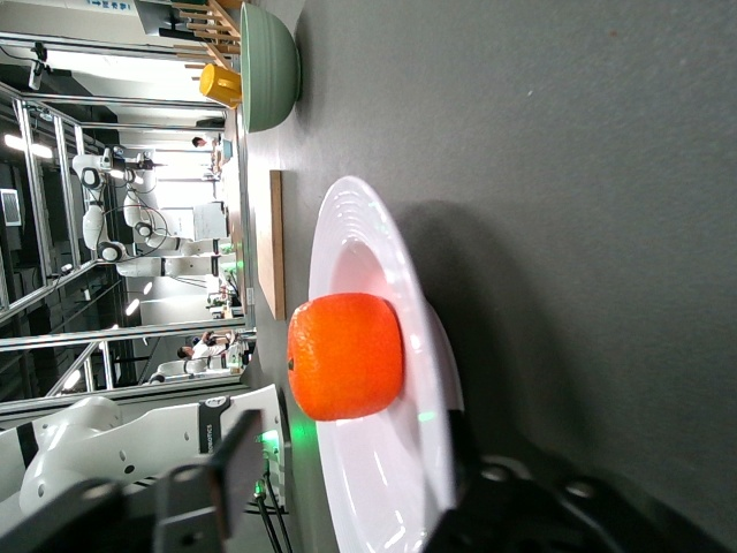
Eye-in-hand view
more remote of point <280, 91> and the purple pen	not in this picture
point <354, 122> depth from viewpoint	30.8 cm
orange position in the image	<346, 355>
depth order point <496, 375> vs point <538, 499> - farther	point <496, 375>
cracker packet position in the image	not found
